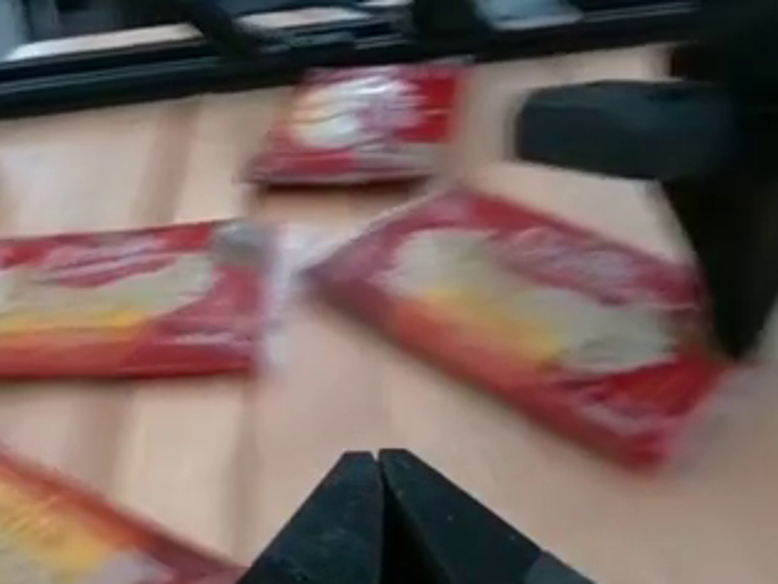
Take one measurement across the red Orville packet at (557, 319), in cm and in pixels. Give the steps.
Real size ≈ 15.8 cm
Opposite edges: (369, 229), (715, 395)
Apparent size = sqrt((715 - 369)^2 + (395 - 229)^2) = 384 px
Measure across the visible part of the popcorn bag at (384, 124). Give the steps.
Real size ≈ 10.2 cm
Opposite edges: (269, 131), (453, 120)
Apparent size = sqrt((453 - 269)^2 + (131 - 120)^2) = 184 px
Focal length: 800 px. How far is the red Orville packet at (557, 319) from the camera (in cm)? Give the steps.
Distance = focal length * real size / apparent size = 800 * 15.8 / 384 = 32.9 cm
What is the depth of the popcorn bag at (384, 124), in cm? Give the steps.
Distance = focal length * real size / apparent size = 800 * 10.2 / 184 = 44.3 cm
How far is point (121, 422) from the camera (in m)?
0.29
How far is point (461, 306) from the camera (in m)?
0.31
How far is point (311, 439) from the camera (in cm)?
27.2
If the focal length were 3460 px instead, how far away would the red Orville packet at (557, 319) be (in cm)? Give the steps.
Distance = focal length * real size / apparent size = 3460 * 15.8 / 384 = 142.4 cm
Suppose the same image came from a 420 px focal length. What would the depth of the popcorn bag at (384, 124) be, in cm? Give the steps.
Distance = focal length * real size / apparent size = 420 * 10.2 / 184 = 23.3 cm
